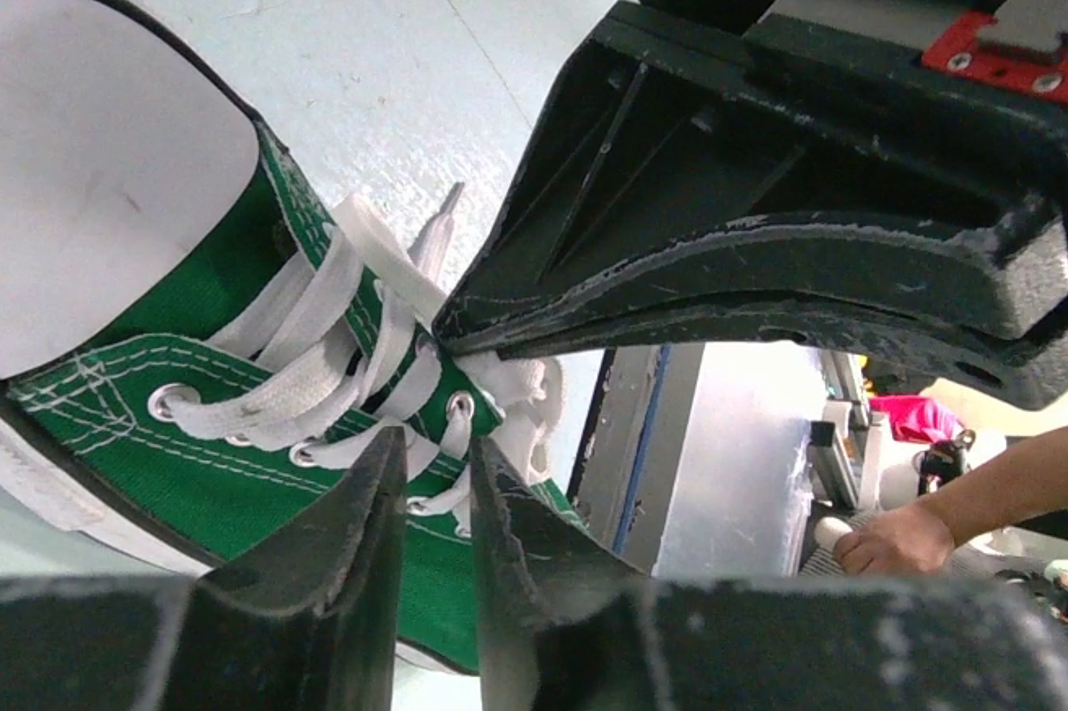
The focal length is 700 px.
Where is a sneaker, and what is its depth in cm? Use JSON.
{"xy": [148, 326], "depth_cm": 13.0}
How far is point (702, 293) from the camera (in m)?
0.130
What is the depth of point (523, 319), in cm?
15.5
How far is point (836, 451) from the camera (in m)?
0.795
